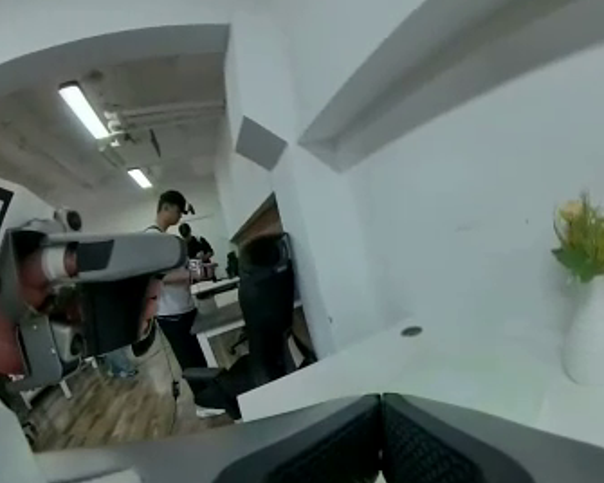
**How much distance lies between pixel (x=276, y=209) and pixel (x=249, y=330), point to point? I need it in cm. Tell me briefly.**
About 145.4 centimeters, straight-line.

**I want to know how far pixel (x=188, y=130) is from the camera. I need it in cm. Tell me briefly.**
Its depth is about 412.5 centimeters.

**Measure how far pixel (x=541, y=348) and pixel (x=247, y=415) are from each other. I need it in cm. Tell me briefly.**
Just about 69.4 centimeters.

